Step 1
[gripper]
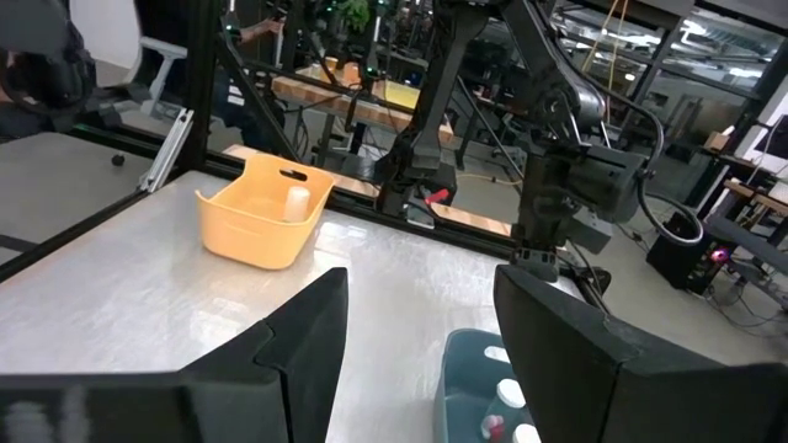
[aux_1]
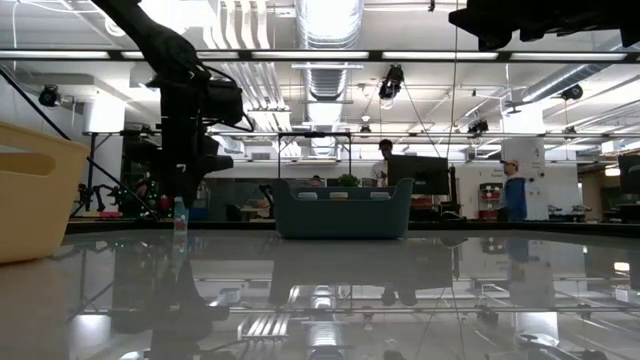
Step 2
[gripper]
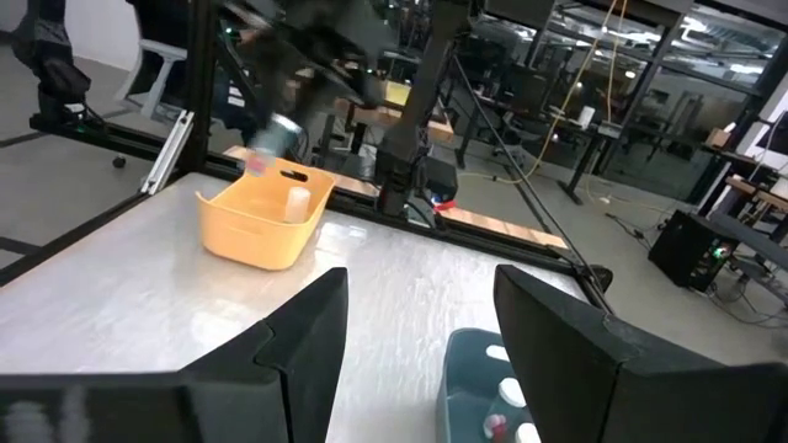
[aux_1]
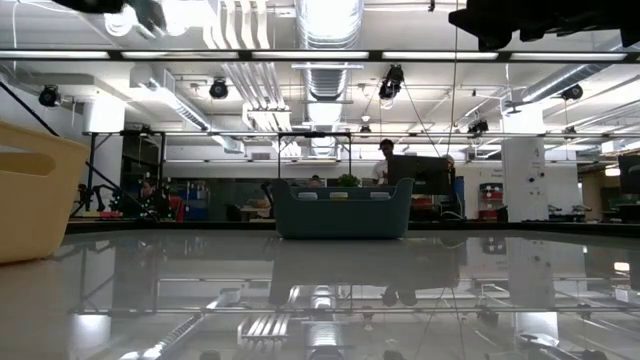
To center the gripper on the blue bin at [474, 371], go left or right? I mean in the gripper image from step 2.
Right.

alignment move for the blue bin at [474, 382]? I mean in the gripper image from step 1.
Right 7.4 cm, down 24.1 cm.

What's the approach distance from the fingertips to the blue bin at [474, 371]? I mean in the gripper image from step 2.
22.7 cm.

